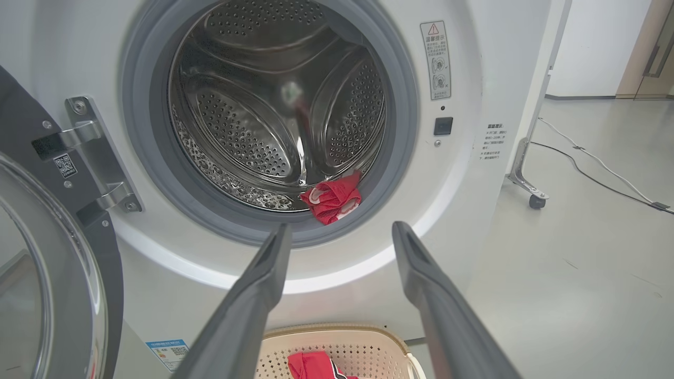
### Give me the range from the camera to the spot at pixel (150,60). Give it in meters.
Maybe 0.221 meters.

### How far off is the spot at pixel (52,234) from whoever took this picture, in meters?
It's roughly 0.156 meters from the lens.

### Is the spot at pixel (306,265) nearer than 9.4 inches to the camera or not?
nope

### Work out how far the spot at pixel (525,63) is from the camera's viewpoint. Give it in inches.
Looks like 9.8 inches.

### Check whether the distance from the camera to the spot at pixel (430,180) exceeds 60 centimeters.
nope

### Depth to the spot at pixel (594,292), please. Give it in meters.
It's roughly 0.575 meters from the lens.

